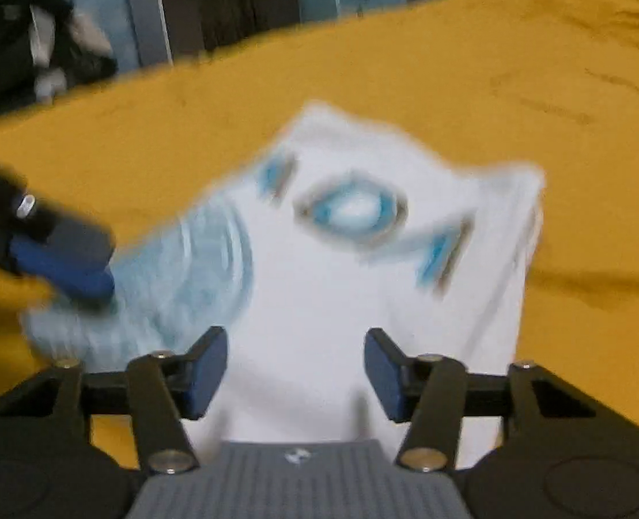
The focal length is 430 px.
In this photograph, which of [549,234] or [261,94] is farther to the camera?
[261,94]

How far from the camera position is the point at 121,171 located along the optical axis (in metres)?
0.38

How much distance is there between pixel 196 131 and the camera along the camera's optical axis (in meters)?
0.45

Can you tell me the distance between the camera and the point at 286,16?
7.736ft

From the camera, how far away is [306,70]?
0.59 m

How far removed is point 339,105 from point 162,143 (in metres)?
0.21

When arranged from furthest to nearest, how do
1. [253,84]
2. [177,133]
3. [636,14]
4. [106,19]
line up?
[106,19], [636,14], [253,84], [177,133]

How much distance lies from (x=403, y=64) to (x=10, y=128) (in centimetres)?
59.6

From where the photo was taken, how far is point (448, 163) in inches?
15.82

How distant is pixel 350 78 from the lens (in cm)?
56.9

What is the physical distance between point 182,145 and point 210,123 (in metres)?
0.06

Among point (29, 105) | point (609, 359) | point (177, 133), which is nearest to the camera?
point (609, 359)

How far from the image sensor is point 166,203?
0.34m

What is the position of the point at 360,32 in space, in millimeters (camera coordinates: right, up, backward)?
(85, 445, -766)

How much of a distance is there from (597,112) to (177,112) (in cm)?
59.3

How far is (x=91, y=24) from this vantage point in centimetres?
159.2

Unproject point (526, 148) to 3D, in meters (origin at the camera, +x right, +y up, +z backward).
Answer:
(0.228, 0.118, -0.425)

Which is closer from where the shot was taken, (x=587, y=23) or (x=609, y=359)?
(x=609, y=359)

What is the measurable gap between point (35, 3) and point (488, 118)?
188.8 cm

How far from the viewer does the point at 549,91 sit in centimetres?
57.5

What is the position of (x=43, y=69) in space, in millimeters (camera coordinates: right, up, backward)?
(-1177, 800, -1440)

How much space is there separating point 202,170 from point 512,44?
749 mm

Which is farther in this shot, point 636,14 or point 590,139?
point 636,14
